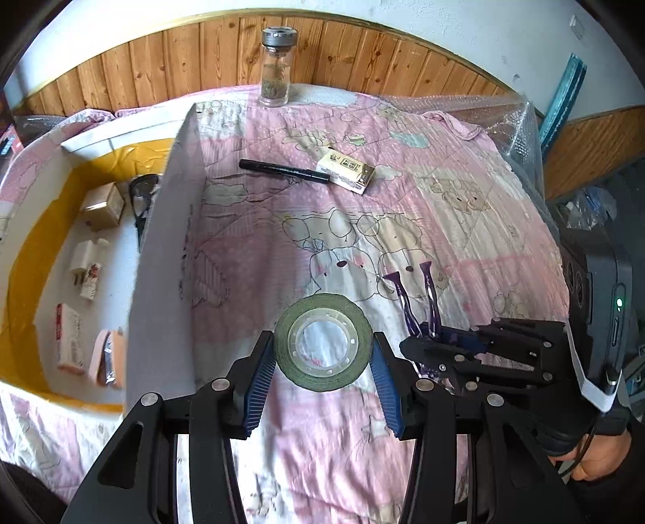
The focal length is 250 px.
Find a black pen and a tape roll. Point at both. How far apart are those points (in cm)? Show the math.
Black pen: at (310, 175), depth ≈ 32.2 cm
Tape roll: at (337, 310), depth ≈ 12.0 cm
Gap across the image ≈ 15.4 cm
Depth gap = 32.2 - 12.0 = 20.2 cm
Straight-line distance = √(gap across the image² + depth gap²) = √(15.4² + 20.2²) = 25.4 cm
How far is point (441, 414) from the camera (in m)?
0.062
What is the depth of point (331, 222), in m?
0.301
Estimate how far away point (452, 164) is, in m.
0.451
